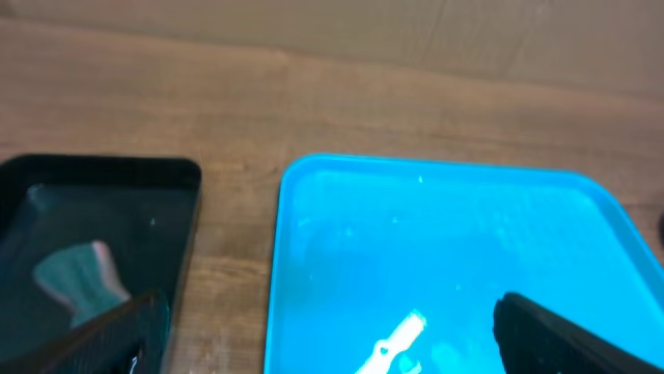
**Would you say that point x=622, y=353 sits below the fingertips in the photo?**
yes

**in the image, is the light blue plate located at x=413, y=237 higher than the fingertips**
yes

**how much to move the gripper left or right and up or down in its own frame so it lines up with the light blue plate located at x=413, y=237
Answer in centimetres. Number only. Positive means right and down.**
[8.6, 13.3]

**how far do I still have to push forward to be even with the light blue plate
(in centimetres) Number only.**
22.9

